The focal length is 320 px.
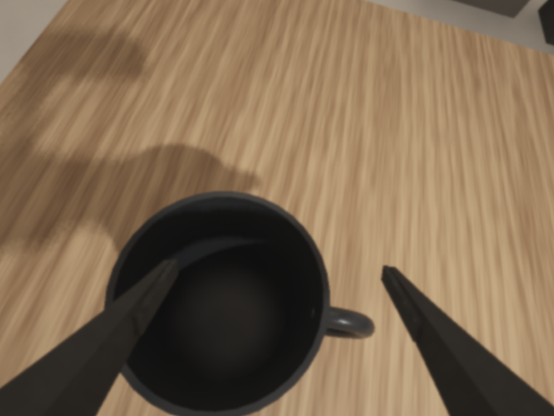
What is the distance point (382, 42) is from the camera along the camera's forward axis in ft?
1.199

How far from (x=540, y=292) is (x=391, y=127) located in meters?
0.196

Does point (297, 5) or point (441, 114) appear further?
point (297, 5)

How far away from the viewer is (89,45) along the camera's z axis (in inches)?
11.97

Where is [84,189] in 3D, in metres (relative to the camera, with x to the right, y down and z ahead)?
(-0.149, -0.015, 0.249)

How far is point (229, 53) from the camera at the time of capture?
325 mm

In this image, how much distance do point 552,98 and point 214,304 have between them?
0.449 metres

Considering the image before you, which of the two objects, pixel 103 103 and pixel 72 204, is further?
pixel 103 103

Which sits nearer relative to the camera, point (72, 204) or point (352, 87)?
point (72, 204)

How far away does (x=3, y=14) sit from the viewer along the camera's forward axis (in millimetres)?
1204

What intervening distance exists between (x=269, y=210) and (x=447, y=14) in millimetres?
1983

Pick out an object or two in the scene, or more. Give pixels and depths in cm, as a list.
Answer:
- mug [229,306]: 22.7 cm

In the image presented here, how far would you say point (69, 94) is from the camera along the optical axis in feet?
0.919

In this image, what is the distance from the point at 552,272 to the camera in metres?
0.277

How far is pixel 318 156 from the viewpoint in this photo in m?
0.291

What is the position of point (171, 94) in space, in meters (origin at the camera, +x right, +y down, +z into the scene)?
(-0.098, -0.106, 0.295)

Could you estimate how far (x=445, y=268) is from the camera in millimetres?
264

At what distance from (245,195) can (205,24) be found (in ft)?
0.902
